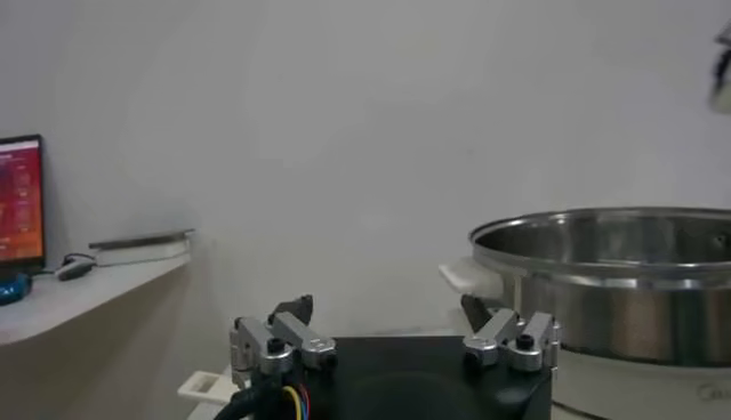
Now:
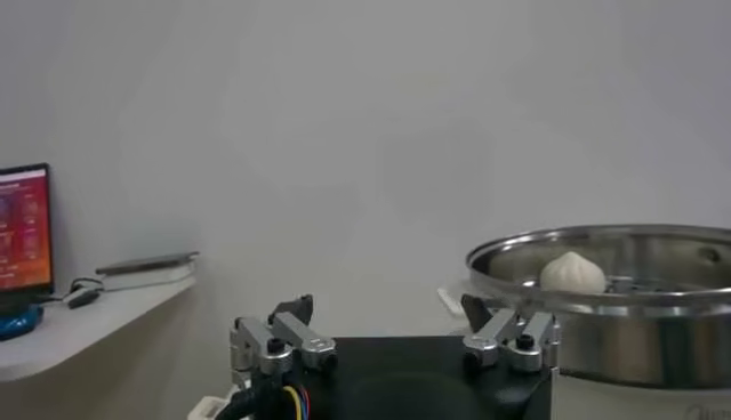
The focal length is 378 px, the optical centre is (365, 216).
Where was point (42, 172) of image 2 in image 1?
[35, 144]
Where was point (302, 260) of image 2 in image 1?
[299, 240]
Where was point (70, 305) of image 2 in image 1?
[60, 277]
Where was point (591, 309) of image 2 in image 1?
[598, 282]
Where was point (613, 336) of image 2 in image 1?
[621, 309]
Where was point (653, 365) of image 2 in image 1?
[663, 340]
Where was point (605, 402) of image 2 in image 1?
[610, 379]
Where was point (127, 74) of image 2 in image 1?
[123, 44]
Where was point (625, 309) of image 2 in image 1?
[634, 282]
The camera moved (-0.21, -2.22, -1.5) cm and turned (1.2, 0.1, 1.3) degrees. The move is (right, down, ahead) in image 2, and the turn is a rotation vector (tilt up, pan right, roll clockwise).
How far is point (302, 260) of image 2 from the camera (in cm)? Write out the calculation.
Match in image 1: (299, 240)
Lens distortion: small
Corrected for the turn = (299, 240) rotated by (-1.2, -0.1, -1.3) degrees = (299, 249)
Shift in y = 249 − 260 = -11 px
Pixels from centre = 249 − 216 = 33 px
Depth = (focal length × move down − pixels from centre × move ahead) / shift = (378 × (-2.22) − 33 × (-1.5)) / (-11) = (-839.16 − (-49.5)) / (-11) = -789.66 / (-11) = 71.8 cm
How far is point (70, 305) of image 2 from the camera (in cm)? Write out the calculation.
Match in image 1: (60, 277)
Lens distortion: small
Corrected for the turn = (60, 277) rotated by (-1.2, -0.1, -1.3) degrees = (59, 292)
Shift in y = 292 − 305 = -13 px
Pixels from centre = 292 − 216 = 76 px
Depth = (focal length × move down − pixels from centre × move ahead) / shift = (378 × (-2.22) − 76 × (-1.5)) / (-13) = (-839.16 − (-114)) / (-13) = -725.16 / (-13) = 55.8 cm
